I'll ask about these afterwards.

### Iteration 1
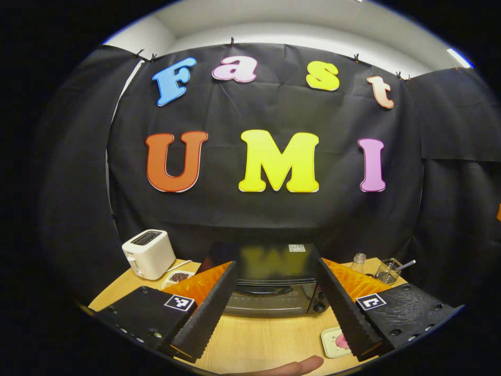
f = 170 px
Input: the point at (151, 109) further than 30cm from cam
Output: yes
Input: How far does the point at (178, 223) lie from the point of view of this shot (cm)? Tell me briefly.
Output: Roughly 67.8cm from the viewpoint.

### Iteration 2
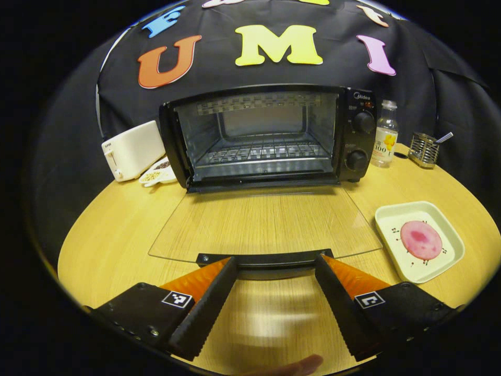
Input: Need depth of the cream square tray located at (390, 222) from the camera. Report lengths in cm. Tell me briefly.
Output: I'd say 16.8cm.

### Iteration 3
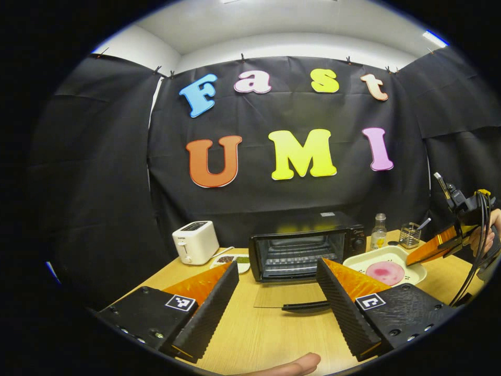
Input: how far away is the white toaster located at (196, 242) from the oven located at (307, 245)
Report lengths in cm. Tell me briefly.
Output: I'd say 42.3cm.

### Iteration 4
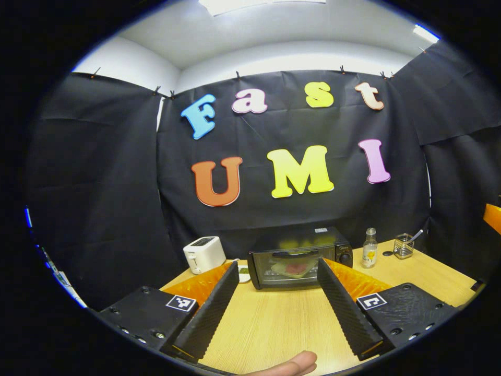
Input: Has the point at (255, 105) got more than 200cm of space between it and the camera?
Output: no
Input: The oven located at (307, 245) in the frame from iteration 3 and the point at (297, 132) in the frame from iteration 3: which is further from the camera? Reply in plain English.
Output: The point at (297, 132) in the frame from iteration 3, I'd say.
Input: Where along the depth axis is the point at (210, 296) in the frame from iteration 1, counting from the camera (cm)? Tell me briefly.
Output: Depth: 8.0cm.
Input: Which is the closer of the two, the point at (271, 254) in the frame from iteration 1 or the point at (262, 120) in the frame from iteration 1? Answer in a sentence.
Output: The point at (271, 254) in the frame from iteration 1 sits closer.
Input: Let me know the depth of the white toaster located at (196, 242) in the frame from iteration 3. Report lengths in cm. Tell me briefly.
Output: About 57.1cm from the camera.
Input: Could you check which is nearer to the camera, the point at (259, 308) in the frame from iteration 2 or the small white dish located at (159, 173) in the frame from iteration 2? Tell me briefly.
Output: It's the point at (259, 308) in the frame from iteration 2.
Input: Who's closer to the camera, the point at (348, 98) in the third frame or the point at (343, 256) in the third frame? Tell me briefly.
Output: The point at (343, 256) in the third frame is closer.
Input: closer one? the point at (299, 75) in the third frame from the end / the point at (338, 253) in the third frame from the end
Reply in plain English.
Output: The point at (338, 253) in the third frame from the end, it seems.
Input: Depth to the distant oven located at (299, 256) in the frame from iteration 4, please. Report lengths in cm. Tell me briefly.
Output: About 43.2cm.
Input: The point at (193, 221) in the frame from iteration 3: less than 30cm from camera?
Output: no
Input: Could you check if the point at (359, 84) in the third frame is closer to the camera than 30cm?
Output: no
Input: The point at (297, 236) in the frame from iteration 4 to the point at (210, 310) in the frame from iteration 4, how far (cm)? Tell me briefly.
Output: Approximately 55.4cm.
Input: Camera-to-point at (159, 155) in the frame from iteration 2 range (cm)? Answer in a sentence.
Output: The camera is 52.3cm from the point at (159, 155) in the frame from iteration 2.
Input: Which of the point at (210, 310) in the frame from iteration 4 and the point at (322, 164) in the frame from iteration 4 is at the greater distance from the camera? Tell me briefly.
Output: It's the point at (322, 164) in the frame from iteration 4.
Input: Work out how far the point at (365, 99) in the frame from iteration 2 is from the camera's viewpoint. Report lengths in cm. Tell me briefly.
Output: 16.2cm or so.
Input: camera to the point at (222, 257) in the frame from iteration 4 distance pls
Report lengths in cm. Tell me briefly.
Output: It's about 76.6cm away.
